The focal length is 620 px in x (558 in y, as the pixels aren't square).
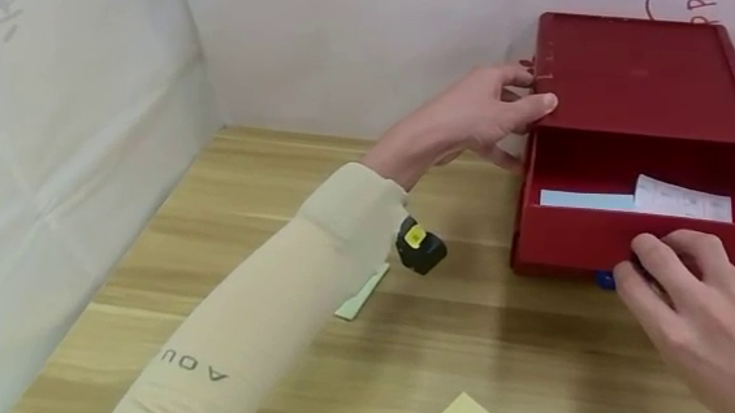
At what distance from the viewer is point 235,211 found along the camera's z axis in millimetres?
722

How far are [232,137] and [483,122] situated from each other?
472 millimetres

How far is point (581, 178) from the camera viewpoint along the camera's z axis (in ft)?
1.61

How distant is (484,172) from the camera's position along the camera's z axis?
0.76m

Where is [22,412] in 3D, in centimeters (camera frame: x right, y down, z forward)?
(-28.1, 18.5, 58.1)

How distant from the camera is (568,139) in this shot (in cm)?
46.6

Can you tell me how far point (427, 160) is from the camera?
0.43m

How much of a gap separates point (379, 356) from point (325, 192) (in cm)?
24.1

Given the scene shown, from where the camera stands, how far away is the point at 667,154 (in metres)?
0.47

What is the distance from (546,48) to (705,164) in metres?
0.18

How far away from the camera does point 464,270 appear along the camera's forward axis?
2.094 feet

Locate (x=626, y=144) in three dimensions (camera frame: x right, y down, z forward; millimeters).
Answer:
(203, -53, 463)

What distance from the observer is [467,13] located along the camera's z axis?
24.04 inches

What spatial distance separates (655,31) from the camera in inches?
22.02

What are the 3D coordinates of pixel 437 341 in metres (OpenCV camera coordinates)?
(0.066, 0.137, 0.592)
